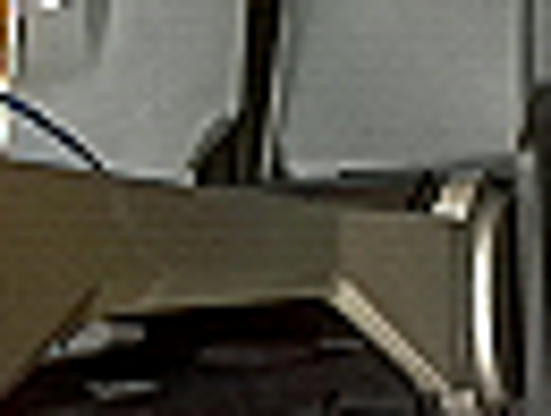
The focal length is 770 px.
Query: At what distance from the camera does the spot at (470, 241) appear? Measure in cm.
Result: Around 32.5 centimetres.
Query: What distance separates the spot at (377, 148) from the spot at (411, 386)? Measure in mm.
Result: Around 195 millimetres.
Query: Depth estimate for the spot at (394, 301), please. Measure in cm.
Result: Around 28.6 centimetres.
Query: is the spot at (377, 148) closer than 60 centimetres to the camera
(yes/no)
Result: Yes.
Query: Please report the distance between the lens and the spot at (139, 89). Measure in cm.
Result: Around 54.9 centimetres.
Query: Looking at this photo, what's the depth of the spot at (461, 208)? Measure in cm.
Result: Around 33.3 centimetres.
